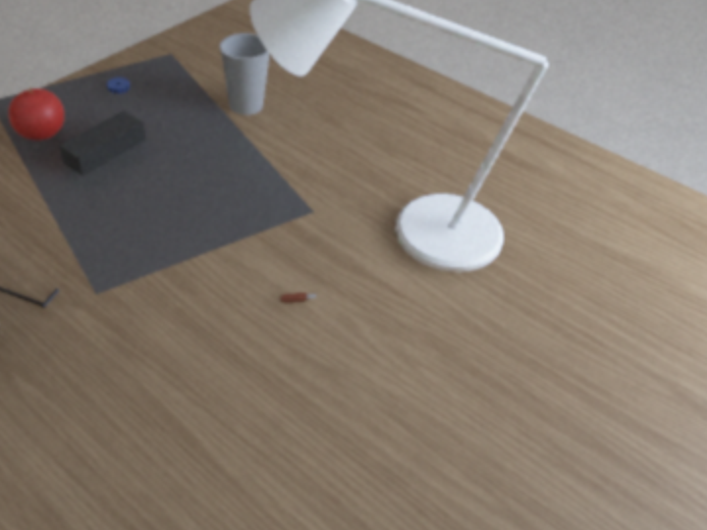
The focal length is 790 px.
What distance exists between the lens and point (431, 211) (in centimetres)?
106.2

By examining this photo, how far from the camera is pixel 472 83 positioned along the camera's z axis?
2591mm

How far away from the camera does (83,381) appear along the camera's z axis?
0.846 m

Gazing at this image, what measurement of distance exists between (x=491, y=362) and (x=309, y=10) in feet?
1.433

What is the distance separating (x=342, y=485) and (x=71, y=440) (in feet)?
0.910

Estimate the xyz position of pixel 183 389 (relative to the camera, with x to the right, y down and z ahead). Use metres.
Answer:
(-0.183, 0.134, 0.850)

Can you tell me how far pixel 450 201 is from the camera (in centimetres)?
107.9

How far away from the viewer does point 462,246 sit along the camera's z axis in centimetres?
101.9

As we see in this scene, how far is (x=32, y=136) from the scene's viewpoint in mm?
1101

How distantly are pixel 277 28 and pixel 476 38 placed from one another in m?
0.212

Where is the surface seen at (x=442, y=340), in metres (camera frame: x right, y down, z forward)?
(0.103, 0.087, 0.930)

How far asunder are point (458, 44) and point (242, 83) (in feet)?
5.768

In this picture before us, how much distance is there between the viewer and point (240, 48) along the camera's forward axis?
119.4 cm

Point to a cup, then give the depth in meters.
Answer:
(244,71), 1.150 meters

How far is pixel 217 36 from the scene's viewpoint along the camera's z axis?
1.376 metres
